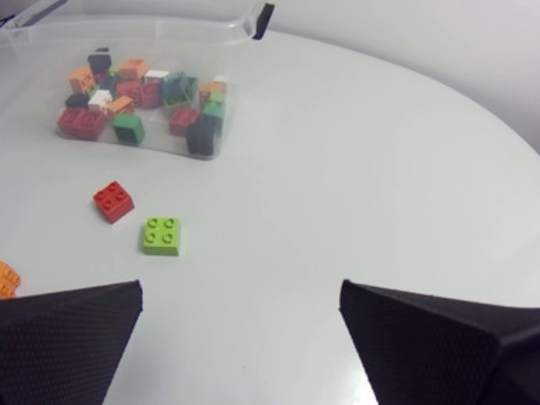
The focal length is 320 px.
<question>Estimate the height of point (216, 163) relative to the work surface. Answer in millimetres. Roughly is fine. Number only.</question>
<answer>0</answer>
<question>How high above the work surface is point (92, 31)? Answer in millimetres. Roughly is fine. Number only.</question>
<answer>171</answer>
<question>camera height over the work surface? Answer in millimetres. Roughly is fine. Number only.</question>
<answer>277</answer>
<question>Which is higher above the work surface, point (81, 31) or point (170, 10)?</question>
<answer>point (81, 31)</answer>
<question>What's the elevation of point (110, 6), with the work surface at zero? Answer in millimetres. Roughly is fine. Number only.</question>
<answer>130</answer>
